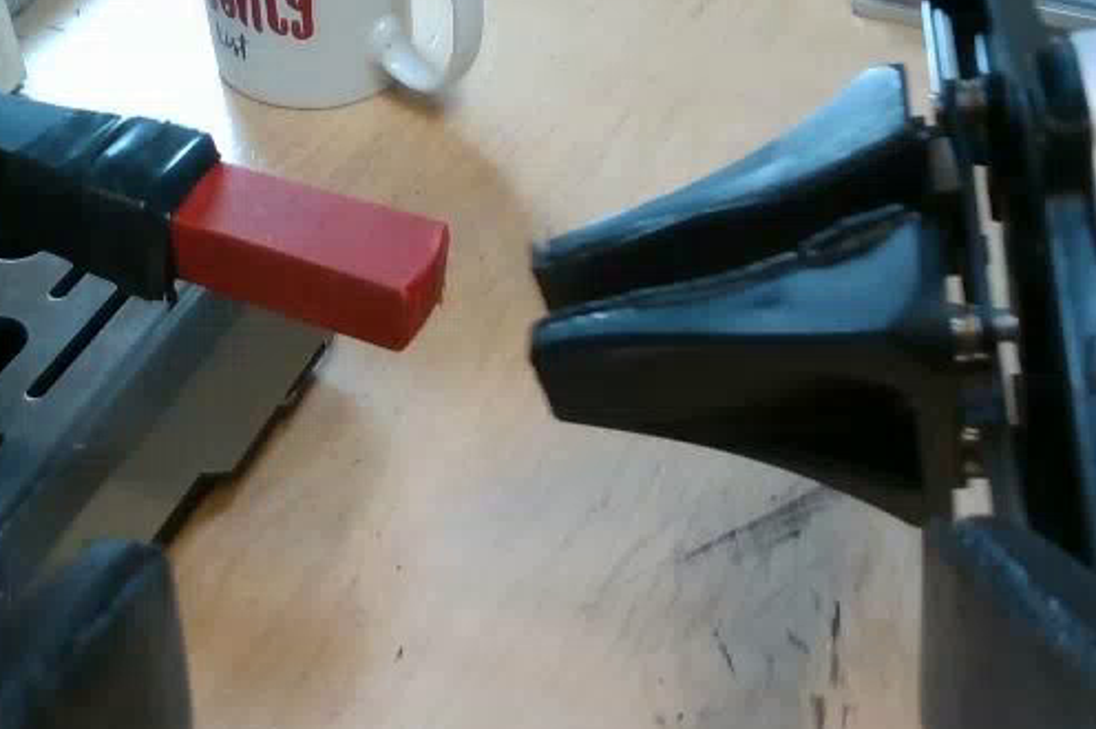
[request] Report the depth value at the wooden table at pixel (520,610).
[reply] It's roughly 14.2in from the lens.
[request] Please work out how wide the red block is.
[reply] 0.9in
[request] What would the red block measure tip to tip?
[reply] I make the red block about 1.9in.
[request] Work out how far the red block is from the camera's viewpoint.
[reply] Maybe 9.1in.
